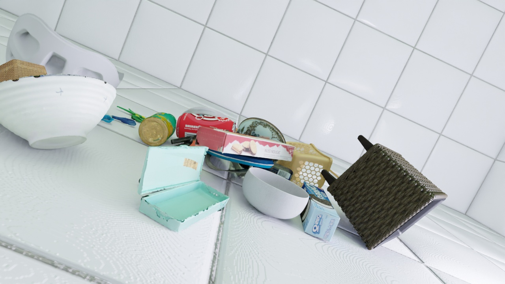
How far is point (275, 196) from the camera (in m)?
0.679
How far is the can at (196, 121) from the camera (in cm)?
91.8
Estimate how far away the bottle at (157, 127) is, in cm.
89.8
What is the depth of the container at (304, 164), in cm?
106.7
